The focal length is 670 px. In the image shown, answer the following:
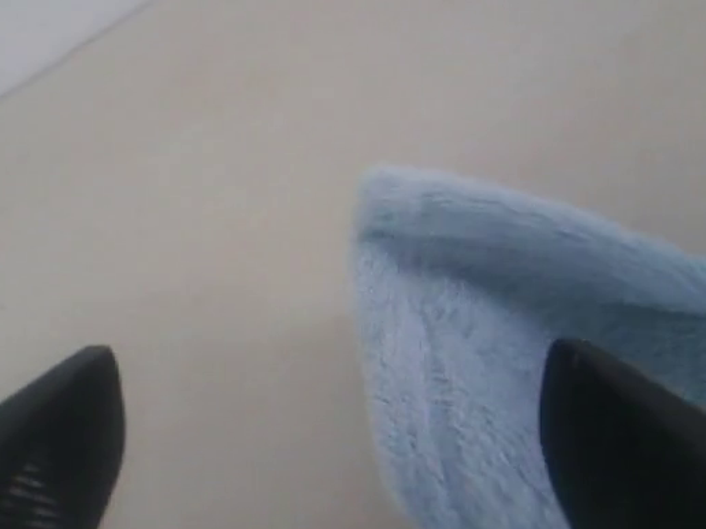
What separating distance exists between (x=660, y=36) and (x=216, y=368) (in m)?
0.215

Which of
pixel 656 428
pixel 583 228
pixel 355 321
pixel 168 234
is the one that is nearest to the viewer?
pixel 656 428

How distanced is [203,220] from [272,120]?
2.33 inches

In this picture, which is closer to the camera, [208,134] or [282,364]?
[282,364]

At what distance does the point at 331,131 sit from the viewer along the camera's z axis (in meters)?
0.302

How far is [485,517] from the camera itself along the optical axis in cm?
21.7

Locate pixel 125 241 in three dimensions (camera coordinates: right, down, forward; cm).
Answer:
(-11.9, -1.2, 34.9)

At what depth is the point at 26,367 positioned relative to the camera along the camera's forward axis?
0.355 meters

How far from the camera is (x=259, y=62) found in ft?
1.120

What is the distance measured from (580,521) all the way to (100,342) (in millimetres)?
276

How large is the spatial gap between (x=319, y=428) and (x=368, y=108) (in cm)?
13.8

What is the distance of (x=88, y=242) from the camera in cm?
36.3

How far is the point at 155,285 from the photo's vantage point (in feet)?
1.073

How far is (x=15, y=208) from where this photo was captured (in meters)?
0.408

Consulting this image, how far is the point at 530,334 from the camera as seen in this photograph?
23.0cm

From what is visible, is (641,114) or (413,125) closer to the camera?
(641,114)

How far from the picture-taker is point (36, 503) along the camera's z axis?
8.8 centimetres

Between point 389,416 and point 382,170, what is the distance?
0.101m

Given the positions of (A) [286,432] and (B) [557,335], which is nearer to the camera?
(B) [557,335]

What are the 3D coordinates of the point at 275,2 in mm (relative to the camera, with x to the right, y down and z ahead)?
(-41, -138, 349)

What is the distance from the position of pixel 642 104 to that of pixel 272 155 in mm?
159

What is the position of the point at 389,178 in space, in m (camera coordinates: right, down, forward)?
(0.015, -0.036, 0.277)

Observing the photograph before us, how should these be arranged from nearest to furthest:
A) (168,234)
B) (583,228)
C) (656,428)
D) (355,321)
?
(656,428) → (583,228) → (355,321) → (168,234)
